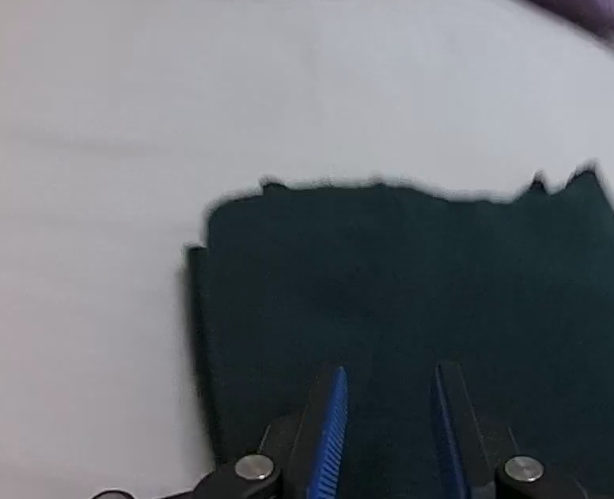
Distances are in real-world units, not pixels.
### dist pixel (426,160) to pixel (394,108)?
5.5 cm

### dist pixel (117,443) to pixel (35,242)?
10.1 cm

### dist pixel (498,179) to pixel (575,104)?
21.5 cm

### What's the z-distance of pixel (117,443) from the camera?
16.2 cm

